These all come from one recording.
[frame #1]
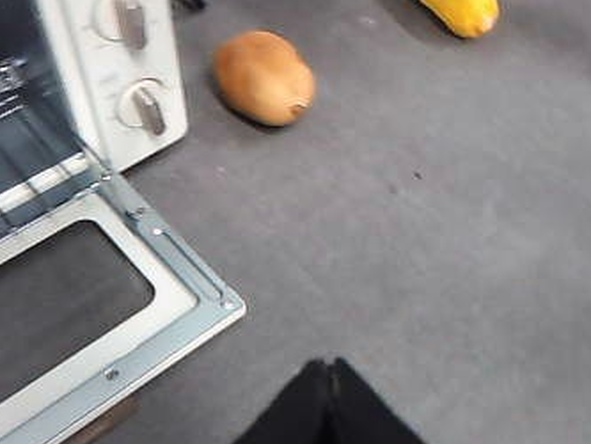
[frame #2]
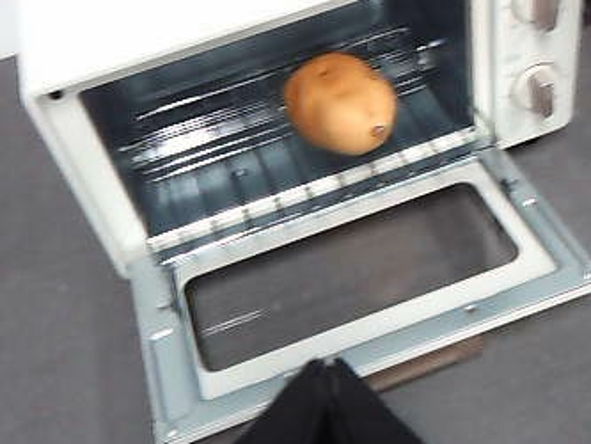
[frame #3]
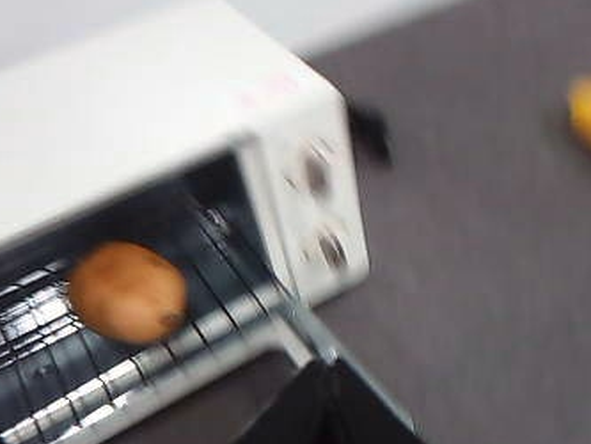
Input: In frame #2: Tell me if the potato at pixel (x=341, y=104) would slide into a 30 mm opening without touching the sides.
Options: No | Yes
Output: No
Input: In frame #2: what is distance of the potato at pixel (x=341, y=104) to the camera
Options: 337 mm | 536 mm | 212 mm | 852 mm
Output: 536 mm
